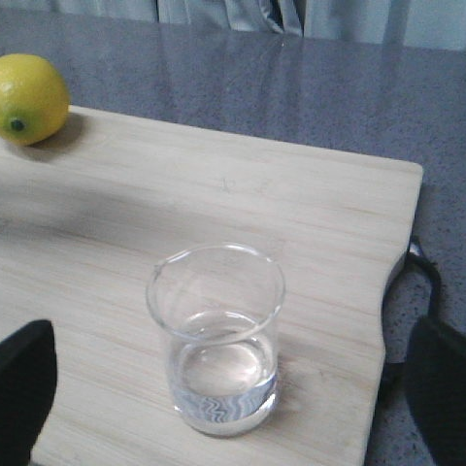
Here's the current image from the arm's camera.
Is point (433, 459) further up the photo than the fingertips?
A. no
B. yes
A.
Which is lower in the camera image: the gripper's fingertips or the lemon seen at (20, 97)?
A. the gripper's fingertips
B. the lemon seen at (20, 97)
A.
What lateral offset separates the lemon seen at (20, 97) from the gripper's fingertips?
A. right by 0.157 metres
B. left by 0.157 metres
B.
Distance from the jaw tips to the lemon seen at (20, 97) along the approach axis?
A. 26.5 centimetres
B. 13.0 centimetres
A.
